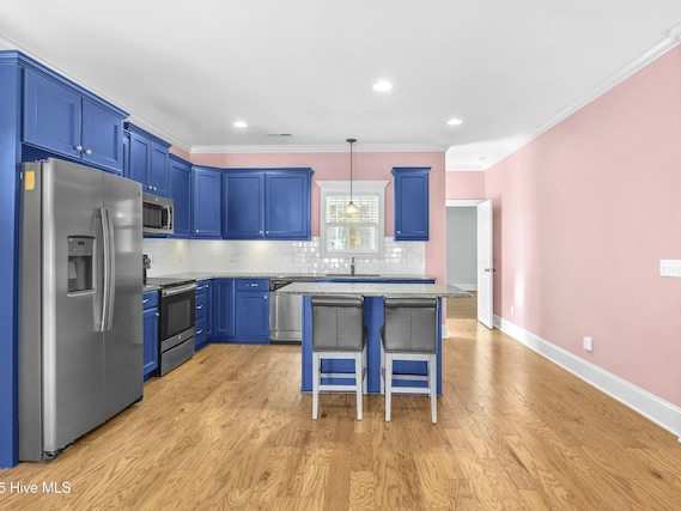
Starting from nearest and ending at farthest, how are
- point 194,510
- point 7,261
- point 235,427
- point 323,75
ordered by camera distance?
1. point 194,510
2. point 7,261
3. point 235,427
4. point 323,75

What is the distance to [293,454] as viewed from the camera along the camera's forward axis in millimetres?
2562

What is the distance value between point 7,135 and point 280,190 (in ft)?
12.0

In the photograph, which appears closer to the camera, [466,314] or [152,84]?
[152,84]

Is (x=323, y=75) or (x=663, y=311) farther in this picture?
(x=323, y=75)

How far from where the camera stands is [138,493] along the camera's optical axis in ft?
7.06

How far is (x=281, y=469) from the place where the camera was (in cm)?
238

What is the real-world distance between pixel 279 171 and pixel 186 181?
4.25ft

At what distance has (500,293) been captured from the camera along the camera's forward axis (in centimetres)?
644

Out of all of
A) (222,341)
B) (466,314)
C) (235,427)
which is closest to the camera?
(235,427)

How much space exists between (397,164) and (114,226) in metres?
4.14

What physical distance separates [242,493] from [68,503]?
881mm

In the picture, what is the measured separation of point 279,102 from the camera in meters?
4.26

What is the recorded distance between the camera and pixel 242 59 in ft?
10.8

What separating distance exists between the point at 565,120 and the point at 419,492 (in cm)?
414

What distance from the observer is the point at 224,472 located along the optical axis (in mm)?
2363

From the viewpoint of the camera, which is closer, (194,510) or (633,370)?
(194,510)

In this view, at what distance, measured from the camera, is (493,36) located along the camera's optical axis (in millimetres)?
2908

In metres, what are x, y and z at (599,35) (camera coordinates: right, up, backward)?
(1.90, 1.62, -2.90)

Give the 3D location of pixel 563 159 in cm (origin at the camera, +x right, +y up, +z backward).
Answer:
(251, 108, -443)

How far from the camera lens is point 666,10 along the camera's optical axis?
258cm

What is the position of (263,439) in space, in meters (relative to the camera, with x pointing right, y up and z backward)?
(-0.53, -1.28, -2.75)

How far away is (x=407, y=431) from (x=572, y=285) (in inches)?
103
